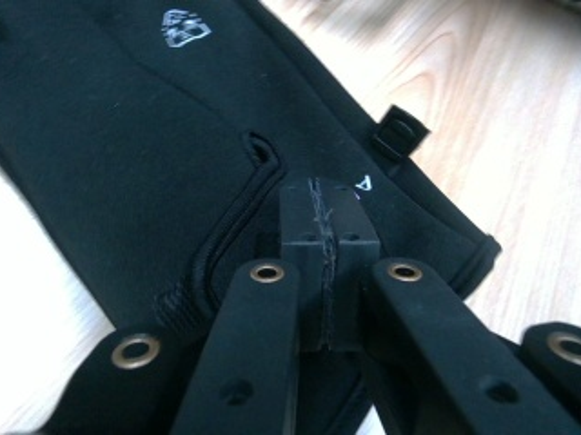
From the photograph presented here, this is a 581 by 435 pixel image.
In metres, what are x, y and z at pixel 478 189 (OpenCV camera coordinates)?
(0.079, -0.012, 0.167)

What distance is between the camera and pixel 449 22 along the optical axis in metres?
0.213

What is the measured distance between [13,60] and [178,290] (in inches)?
3.84

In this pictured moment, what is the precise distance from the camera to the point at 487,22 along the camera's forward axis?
223mm

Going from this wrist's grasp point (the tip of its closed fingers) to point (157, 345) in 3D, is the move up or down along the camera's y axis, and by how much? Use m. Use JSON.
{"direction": "down", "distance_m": 0.018}

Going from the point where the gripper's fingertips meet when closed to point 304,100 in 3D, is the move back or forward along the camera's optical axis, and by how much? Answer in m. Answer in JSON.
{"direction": "forward", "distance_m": 0.042}

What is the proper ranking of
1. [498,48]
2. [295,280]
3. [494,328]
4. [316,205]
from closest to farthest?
[295,280] < [316,205] < [494,328] < [498,48]

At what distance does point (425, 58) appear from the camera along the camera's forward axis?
0.195m

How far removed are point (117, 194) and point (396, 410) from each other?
90 mm

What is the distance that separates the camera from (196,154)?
0.126 m

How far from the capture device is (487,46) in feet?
0.701

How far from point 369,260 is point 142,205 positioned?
66 millimetres

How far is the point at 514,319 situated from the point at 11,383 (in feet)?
0.522

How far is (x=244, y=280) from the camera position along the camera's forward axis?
0.242 feet

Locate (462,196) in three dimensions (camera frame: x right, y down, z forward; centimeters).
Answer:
(7.0, -0.9, 16.2)

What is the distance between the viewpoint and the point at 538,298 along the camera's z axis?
151 mm

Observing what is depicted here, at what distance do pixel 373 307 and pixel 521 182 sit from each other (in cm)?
13.7

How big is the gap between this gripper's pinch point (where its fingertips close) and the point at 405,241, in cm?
3.6

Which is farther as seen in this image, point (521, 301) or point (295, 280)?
point (521, 301)

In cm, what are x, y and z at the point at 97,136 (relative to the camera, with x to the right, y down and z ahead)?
(-6.0, -2.5, 12.0)

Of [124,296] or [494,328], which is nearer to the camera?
[124,296]

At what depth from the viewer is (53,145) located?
11.5cm

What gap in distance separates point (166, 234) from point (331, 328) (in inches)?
2.07

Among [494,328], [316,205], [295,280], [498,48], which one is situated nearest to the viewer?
[295,280]

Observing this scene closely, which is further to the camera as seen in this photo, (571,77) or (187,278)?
(571,77)

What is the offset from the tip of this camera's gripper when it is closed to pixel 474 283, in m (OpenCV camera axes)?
(0.054, 0.020, 0.022)

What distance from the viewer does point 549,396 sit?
0.158 feet
